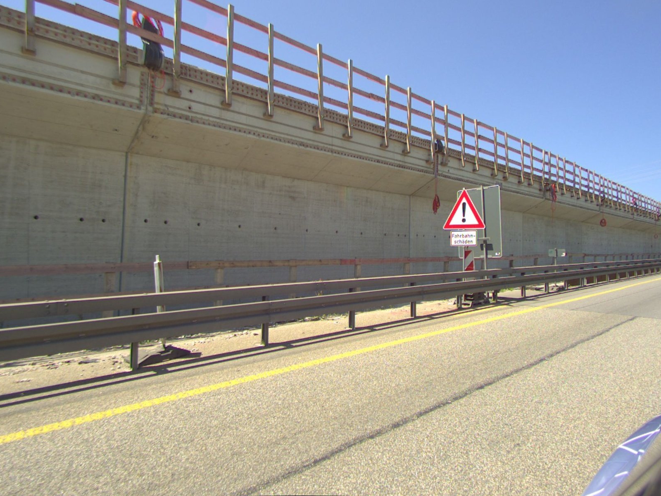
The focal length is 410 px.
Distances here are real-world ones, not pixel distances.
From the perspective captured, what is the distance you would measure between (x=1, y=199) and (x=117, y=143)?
2.21 metres

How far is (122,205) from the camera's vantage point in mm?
8119

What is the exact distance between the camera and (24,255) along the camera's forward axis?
697 cm

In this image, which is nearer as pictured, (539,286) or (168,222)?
(168,222)

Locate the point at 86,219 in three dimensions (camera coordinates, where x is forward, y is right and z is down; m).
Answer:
(7.65, -4.75, -0.53)

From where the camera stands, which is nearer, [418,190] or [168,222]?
[168,222]

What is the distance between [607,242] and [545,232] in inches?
500

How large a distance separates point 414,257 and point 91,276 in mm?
10787

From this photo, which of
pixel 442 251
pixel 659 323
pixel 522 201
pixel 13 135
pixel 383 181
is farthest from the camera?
pixel 522 201

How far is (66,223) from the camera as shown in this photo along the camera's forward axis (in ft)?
24.4

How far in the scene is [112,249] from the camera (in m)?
8.01

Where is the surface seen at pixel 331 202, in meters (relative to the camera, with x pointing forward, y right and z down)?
(12.34, 0.02, -1.31)

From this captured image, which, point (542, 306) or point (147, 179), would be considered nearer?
point (147, 179)

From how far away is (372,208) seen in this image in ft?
44.8

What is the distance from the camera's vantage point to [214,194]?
9.60 m

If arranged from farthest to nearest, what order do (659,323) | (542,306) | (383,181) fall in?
1. (383,181)
2. (542,306)
3. (659,323)

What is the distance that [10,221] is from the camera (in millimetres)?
6821

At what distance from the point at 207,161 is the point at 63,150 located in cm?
296

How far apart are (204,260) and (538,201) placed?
19.0 metres

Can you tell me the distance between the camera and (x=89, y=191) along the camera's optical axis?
7.71m

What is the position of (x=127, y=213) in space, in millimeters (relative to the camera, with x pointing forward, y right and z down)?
(8229, -4218, -699)

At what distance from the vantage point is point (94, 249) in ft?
25.5

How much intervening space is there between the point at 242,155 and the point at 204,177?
1037mm
